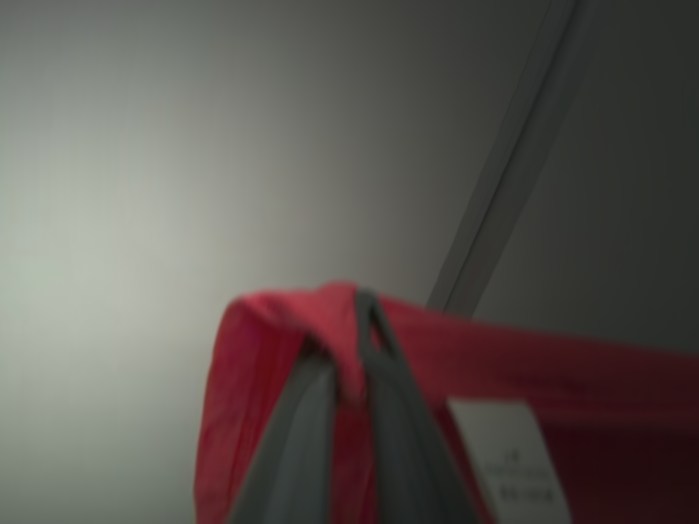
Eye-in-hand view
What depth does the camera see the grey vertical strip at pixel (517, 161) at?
42.4 centimetres
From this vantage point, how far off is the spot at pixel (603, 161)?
44.6 centimetres
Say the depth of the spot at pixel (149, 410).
43.3 centimetres
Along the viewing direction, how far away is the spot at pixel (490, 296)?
49.7 centimetres
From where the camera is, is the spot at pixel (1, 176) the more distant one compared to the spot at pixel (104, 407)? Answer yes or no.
no
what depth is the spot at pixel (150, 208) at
35.9 centimetres
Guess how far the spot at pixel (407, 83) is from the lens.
37.1 centimetres
